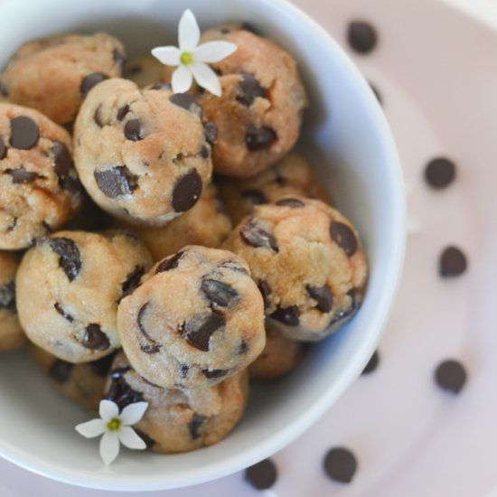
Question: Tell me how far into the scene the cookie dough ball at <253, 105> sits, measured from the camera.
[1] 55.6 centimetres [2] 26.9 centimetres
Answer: [2] 26.9 centimetres

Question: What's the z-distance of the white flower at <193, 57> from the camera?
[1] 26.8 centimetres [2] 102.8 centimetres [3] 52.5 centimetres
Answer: [1] 26.8 centimetres

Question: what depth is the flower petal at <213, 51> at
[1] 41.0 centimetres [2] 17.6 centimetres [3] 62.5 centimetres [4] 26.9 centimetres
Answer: [4] 26.9 centimetres

